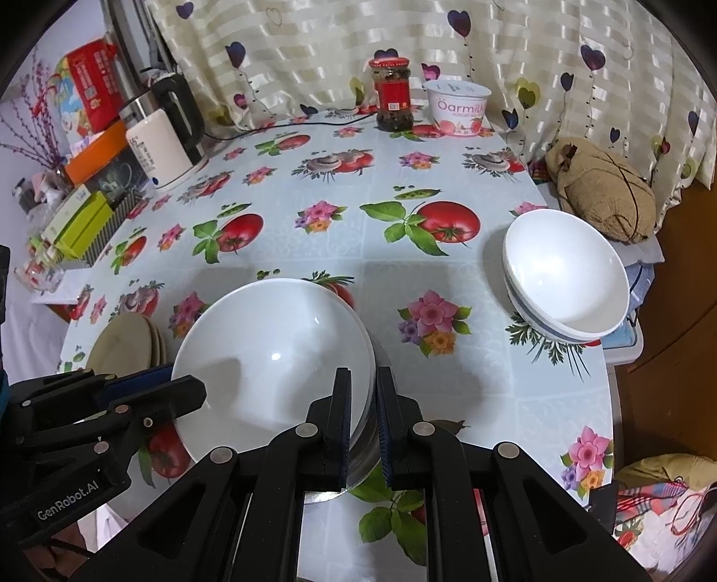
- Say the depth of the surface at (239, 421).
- ~147 mm
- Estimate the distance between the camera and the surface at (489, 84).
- ~348 mm
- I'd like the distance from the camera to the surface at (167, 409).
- ~98 mm
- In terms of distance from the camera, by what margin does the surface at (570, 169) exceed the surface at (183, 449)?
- ~195 mm
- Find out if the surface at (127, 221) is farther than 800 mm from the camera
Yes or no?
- no
